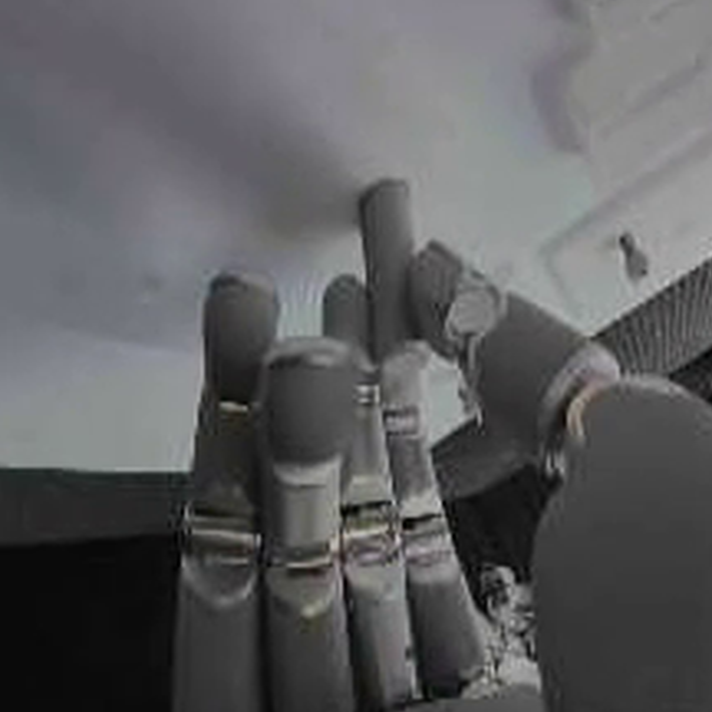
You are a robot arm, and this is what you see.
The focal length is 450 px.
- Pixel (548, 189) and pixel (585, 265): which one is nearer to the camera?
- Pixel (548, 189), by the look of it.
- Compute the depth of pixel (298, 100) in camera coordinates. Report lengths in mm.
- 112 mm, roughly.
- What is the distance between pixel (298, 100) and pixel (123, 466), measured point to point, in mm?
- approx 179 mm
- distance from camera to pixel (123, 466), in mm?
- 221 mm, roughly.
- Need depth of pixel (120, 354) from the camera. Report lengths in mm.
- I'd say 162 mm.
